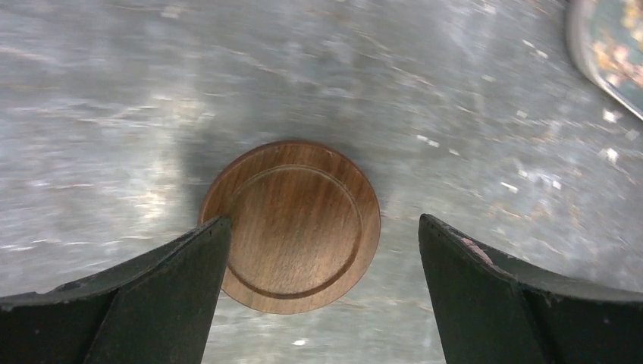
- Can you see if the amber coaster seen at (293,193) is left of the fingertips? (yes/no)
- yes
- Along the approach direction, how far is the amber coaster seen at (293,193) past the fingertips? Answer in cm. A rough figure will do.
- around 1 centimeter
